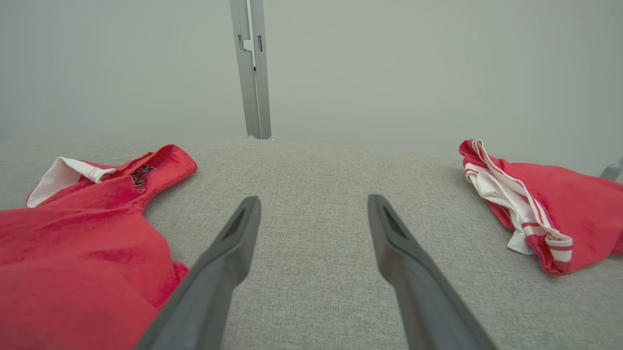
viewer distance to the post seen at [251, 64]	0.69 meters
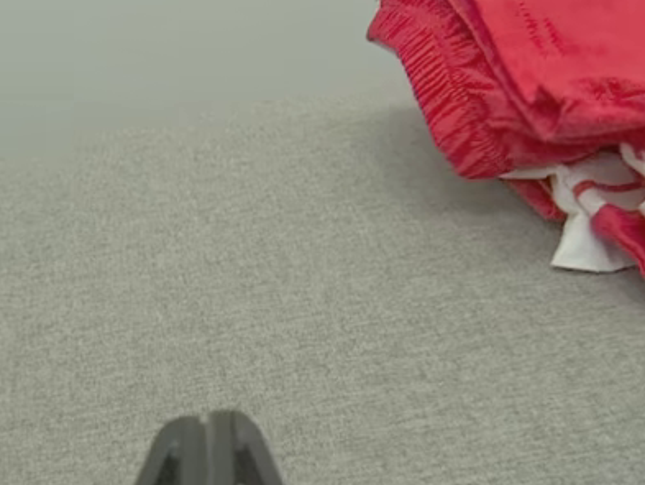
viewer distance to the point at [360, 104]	0.42 meters
